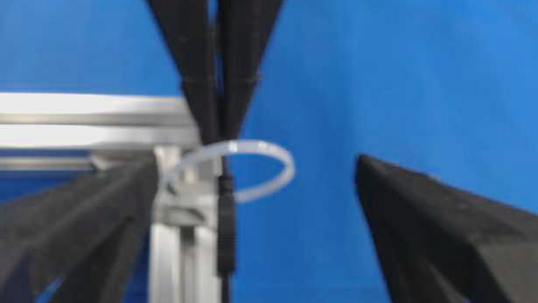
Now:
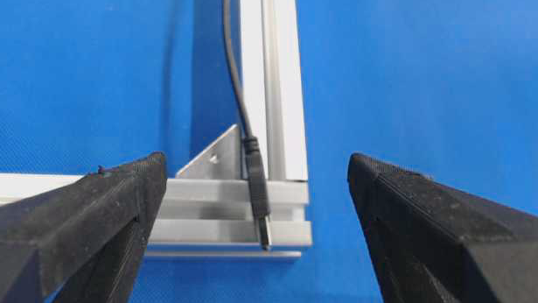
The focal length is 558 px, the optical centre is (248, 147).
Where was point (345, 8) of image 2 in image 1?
out of view
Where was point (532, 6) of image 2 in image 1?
out of view
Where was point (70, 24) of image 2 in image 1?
out of view
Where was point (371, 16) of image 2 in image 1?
out of view
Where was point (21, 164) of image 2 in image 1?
out of view
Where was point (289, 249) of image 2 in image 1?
out of view
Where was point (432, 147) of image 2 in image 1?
out of view
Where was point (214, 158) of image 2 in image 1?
out of view
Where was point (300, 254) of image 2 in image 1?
out of view
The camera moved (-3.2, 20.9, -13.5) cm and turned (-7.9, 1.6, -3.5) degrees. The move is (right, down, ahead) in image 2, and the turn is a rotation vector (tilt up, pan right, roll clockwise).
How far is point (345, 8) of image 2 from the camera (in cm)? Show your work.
Match in image 1: out of view, so can't triangulate
Depth ≈ 32.3 cm
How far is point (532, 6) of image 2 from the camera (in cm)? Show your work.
Match in image 1: out of view, so can't triangulate
Depth ≈ 35.2 cm
